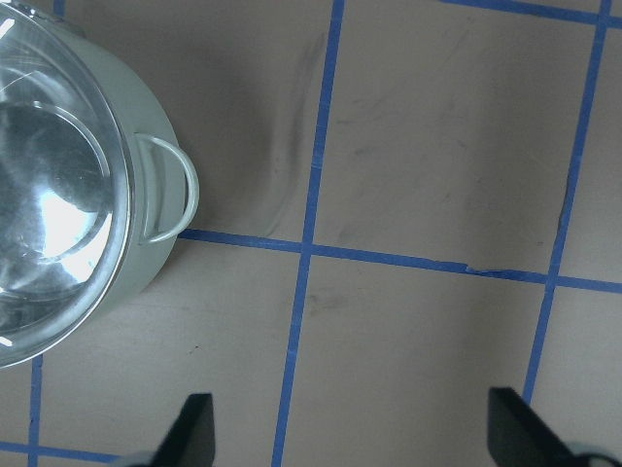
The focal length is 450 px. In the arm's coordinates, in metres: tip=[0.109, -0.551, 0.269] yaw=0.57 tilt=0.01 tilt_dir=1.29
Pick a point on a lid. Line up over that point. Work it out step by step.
Lid: pixel (63, 170)
Going straight down, the gripper lands at: (323, 271)
Error right in the image ≈ -0.209 m
Error up in the image ≈ 0.096 m
Image right, in the arm's axes = (cos(yaw), sin(yaw)) = (cos(0.57), sin(0.57)) = (0.842, 0.540)
Image up, in the arm's axes = (-sin(yaw), cos(yaw)) = (-0.540, 0.842)
Move = error right × image right + error up × image up = -0.209 × (0.842, 0.540) + 0.096 × (-0.540, 0.842) = (-0.228, -0.032) m
Goal = tip + move = (0.109, -0.551) + (-0.228, -0.032) = (-0.119, -0.583) m
Distance to move = √((-0.228)² + (-0.032)²) = 0.230 m
Lined up already (within 0.02 m)? 0.230 ≥ 0.02, so no
